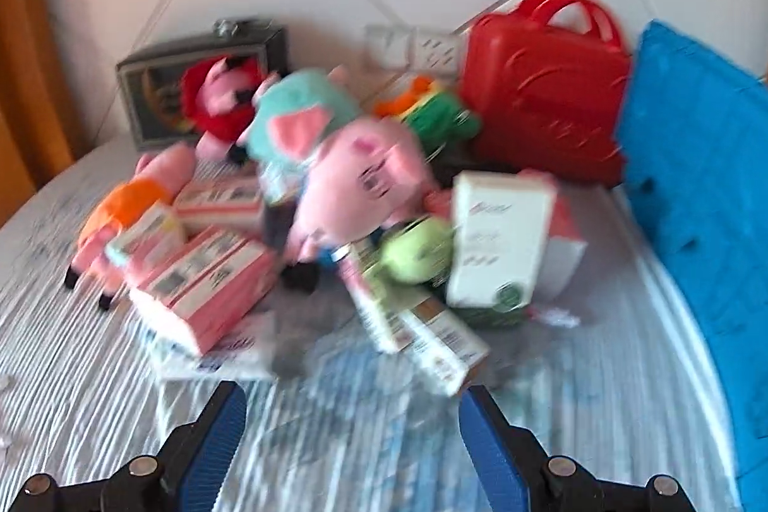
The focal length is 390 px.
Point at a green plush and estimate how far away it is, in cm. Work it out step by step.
Position in the image: (414, 252)
Edge pixels: (380, 250), (452, 250)
Apparent size = 452 - 380 = 72 px
True size ~ 5.0 cm
Depth = focal length * true size / apparent size = 390 * 5.0 / 72 = 27.1 cm
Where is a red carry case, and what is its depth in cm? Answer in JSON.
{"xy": [544, 86], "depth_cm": 41.1}
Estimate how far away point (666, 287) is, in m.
0.32
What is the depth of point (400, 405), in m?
0.25
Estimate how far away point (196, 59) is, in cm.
45.3
